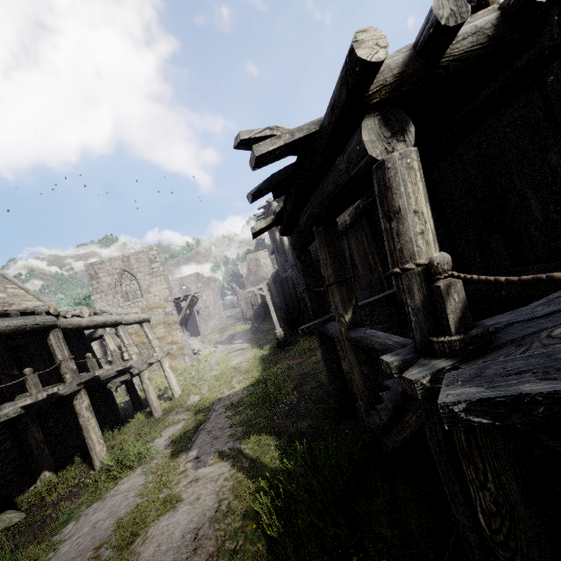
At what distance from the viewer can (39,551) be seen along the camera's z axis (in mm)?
5066

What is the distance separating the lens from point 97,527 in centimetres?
512

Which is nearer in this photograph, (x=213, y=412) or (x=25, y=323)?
(x=25, y=323)

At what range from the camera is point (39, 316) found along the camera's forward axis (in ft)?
28.7

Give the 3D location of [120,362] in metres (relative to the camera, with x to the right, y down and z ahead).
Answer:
(-6.72, 3.44, 11.79)

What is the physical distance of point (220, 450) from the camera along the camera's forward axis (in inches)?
263

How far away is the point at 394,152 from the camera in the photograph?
2490 mm

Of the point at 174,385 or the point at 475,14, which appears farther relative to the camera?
the point at 174,385

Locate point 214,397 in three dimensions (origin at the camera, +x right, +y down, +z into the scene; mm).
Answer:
(-2892, 5114, 12258)

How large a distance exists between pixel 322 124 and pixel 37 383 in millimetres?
9544

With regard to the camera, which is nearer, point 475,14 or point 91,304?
point 475,14

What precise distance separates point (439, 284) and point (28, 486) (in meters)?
12.5

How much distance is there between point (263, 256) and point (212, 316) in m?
14.2

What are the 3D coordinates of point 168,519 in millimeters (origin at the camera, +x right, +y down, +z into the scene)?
(-1865, 3985, 4680)

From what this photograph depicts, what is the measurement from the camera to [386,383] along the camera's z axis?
3.23 m

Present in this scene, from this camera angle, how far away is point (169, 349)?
15539 millimetres

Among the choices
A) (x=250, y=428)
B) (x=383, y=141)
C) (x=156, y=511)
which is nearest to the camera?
(x=383, y=141)

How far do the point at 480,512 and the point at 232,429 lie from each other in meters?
6.61

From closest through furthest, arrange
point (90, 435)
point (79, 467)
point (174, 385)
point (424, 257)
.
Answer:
point (424, 257)
point (90, 435)
point (79, 467)
point (174, 385)

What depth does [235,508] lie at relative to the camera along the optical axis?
436cm

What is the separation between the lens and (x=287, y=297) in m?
27.2

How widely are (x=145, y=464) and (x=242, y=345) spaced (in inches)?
734

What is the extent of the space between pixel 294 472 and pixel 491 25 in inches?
228
